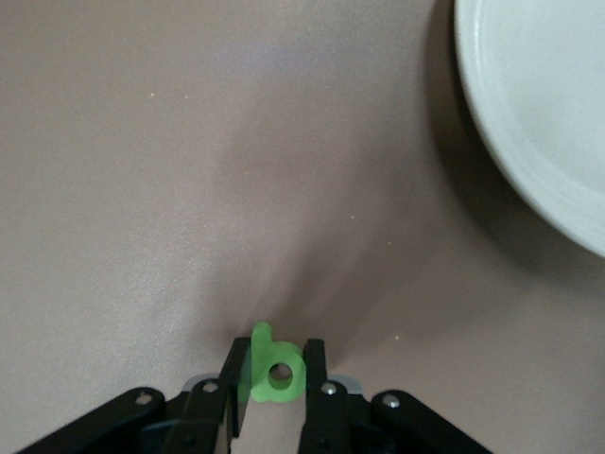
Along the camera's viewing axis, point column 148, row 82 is 15.4 centimetres out.
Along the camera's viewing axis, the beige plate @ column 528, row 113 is 15.3 centimetres out.
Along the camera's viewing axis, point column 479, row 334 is 16.4 centimetres out.
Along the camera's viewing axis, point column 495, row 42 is 15.1 centimetres out.
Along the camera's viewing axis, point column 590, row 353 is 16.5 centimetres out.
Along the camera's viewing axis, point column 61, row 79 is 15.4 centimetres out.
